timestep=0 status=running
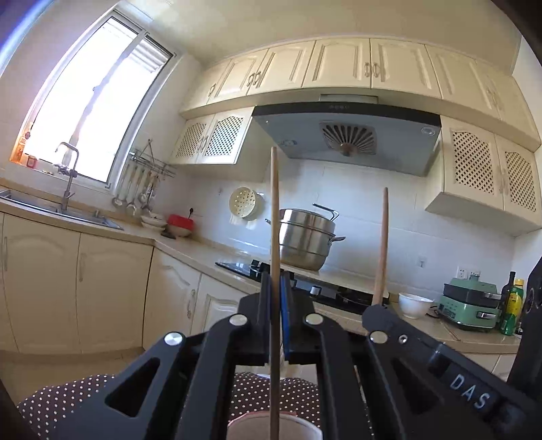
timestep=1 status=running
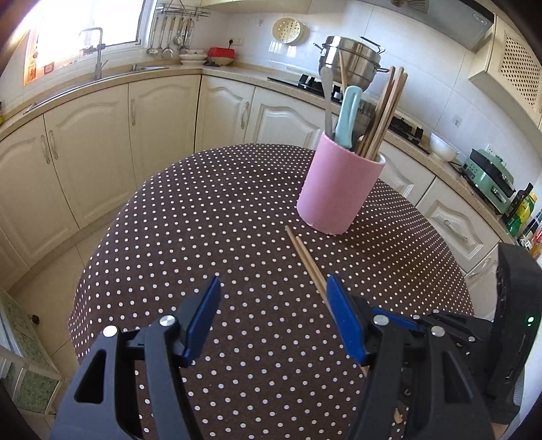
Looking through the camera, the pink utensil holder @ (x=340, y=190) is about 22 centimetres away.
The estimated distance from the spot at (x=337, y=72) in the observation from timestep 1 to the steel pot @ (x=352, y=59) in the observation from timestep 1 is 10 centimetres.
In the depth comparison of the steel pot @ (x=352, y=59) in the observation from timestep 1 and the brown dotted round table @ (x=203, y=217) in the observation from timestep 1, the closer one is the brown dotted round table.
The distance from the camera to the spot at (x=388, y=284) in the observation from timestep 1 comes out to 22 centimetres.
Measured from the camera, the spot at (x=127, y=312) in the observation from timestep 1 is 13 centimetres away.
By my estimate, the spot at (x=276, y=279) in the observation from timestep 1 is 20 centimetres from the camera.
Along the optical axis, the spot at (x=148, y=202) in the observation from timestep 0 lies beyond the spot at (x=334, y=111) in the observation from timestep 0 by 67 centimetres.
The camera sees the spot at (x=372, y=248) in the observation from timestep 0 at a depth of 105 centimetres.
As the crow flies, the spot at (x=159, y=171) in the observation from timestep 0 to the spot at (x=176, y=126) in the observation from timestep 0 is 43 centimetres.
